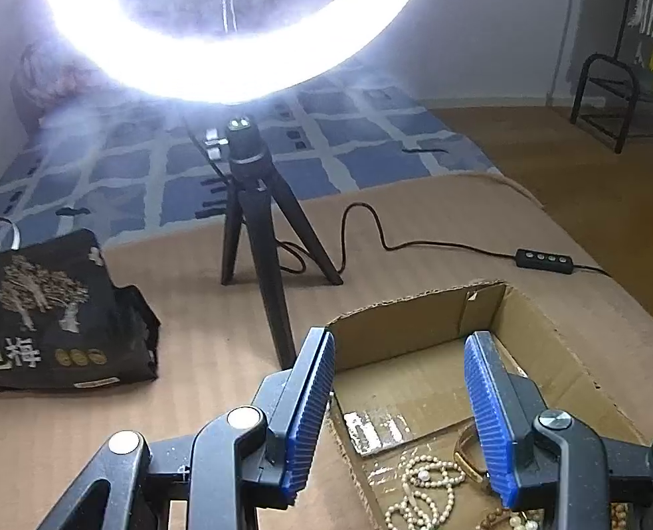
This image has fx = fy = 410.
What's the additional depth of point (450, 2) compared with point (393, 518)?
1120 mm farther.
Estimate the distance between the camera and point (212, 361).
It's about 349 mm away.
Which of point (590, 129) and point (554, 187) is at the greater distance from the camera?
Point (590, 129), I'd say.
Tell me: point (545, 24) or point (590, 424), which is nearer the camera?
Point (590, 424) is closer to the camera.
How far is point (212, 361) to point (590, 129)?
roughly 1924 mm
Estimate the true distance between point (450, 2) and point (554, 187).
About 876 mm, straight-line.
For the log: distance between point (545, 24) and point (590, 424)?
Looks like 1928 mm.
